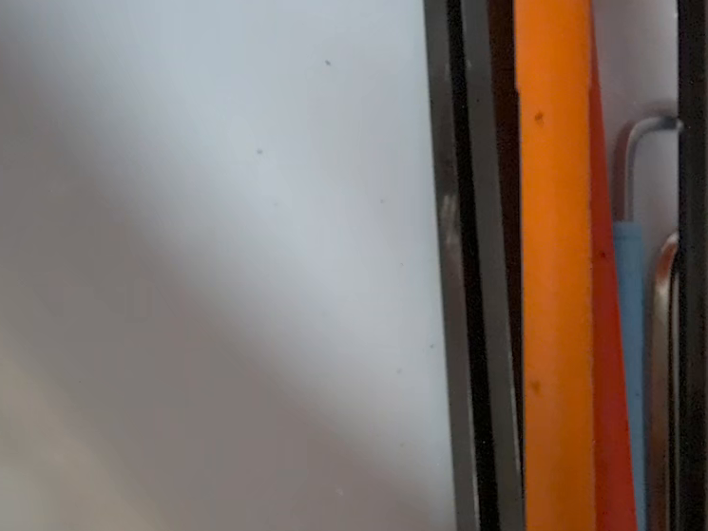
What's the depth of the orange-sleeved hex key at [557, 205] in this frame? 8.5 cm
Could you estimate how far the point at [9, 55] is from the camera? 13.3 cm
Need to know if the point at [509, 201] is further from the camera than the point at [21, 223]. Yes or no? No
Check whether the distance from the camera to the point at [247, 244] exceeds 30 cm. Yes or no? No
Camera-to-point at [456, 385] range? 11.9 cm
